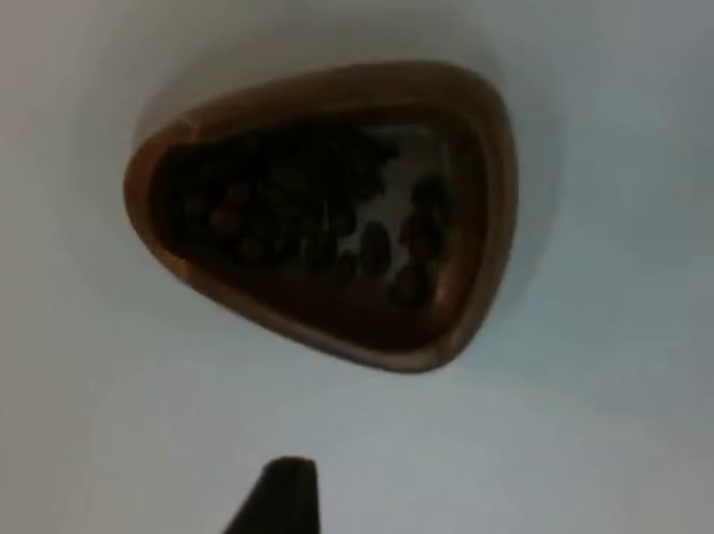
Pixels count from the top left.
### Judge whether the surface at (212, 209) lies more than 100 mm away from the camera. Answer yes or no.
yes

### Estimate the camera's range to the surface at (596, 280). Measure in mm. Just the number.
246

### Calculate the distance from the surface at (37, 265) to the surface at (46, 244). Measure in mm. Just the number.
6

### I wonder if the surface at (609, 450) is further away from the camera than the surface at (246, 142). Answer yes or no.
yes

